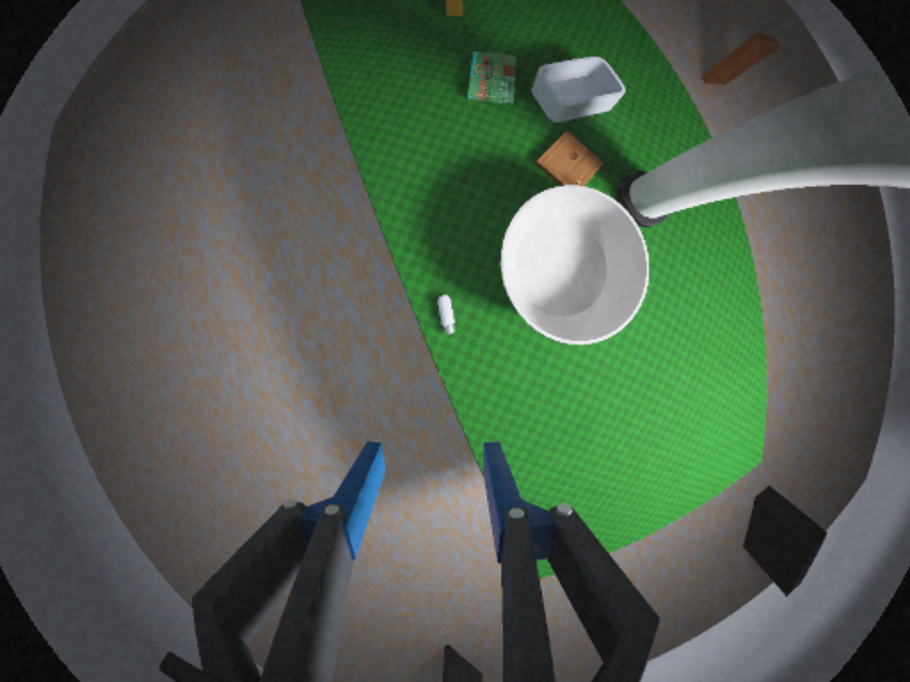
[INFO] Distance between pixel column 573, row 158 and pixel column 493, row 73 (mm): 186 millimetres
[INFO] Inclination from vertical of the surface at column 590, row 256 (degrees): 90 deg
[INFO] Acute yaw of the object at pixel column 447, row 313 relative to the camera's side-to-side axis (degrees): 80 deg
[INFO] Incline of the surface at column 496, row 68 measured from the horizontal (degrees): 1 deg
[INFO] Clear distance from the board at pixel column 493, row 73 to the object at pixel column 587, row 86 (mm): 29 millimetres
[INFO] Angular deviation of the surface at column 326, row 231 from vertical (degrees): 90 deg
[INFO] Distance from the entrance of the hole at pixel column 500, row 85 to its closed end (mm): 4 millimetres
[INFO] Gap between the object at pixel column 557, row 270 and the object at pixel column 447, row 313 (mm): 81 millimetres
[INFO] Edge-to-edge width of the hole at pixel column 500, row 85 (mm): 30 millimetres
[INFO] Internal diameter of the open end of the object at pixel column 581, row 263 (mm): 185 millimetres
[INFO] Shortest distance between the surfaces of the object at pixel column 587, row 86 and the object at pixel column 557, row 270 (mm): 140 millimetres
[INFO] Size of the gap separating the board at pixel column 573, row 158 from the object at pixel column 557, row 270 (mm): 27 millimetres
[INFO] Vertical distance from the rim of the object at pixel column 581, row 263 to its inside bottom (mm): 77 millimetres
